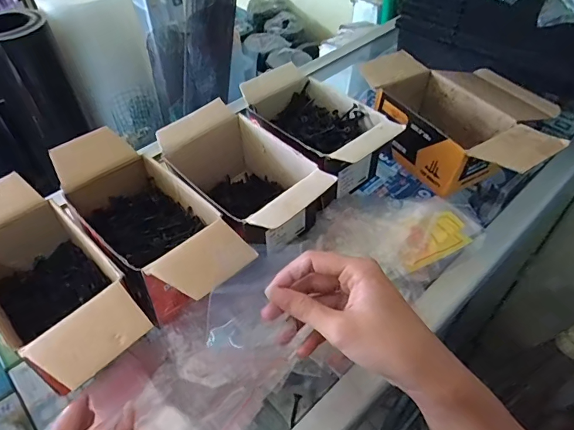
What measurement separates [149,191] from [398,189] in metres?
0.323

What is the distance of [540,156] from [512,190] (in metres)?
0.191

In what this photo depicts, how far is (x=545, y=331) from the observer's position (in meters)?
1.262

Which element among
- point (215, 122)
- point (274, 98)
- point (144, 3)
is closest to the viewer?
point (215, 122)

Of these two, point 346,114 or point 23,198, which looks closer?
point 23,198

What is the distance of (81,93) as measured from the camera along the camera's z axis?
118.0 cm

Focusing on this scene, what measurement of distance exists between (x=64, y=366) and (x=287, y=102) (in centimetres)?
34.4

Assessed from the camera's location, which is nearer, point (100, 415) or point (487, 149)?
point (100, 415)

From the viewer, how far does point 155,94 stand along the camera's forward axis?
3.168 ft

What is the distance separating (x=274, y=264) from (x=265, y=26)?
102.9cm

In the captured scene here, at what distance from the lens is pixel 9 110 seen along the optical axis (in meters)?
1.116

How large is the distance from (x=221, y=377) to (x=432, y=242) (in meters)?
0.217

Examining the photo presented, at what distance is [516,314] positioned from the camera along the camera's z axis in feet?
4.220

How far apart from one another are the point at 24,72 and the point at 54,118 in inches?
4.97

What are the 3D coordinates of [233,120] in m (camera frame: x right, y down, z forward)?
(-0.057, -0.099, 0.441)

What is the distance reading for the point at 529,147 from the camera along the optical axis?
396mm

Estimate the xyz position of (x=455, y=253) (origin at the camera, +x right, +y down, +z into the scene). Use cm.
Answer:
(15.5, 3.5, 39.3)

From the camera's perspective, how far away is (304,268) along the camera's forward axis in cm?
29.0

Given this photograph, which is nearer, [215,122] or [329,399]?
[329,399]

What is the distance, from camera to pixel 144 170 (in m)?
0.414

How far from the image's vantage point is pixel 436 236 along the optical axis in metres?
0.390

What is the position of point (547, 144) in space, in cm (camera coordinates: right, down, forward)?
(24.5, -6.7, 40.2)

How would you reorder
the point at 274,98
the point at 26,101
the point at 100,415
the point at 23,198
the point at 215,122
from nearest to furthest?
the point at 100,415, the point at 23,198, the point at 215,122, the point at 274,98, the point at 26,101
